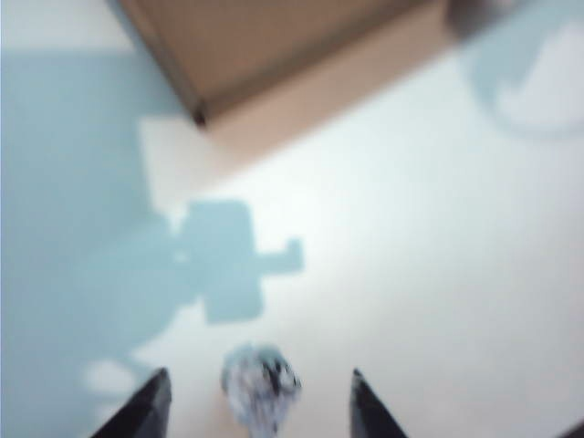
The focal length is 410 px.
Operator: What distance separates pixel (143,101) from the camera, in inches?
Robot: About 8.1 inches
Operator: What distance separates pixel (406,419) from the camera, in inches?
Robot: About 10.3 inches
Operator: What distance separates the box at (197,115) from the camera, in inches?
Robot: About 8.3 inches
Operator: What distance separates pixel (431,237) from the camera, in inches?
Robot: About 9.7 inches
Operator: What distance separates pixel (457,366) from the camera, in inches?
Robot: About 10.4 inches
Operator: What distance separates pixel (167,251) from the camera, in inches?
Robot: About 8.5 inches
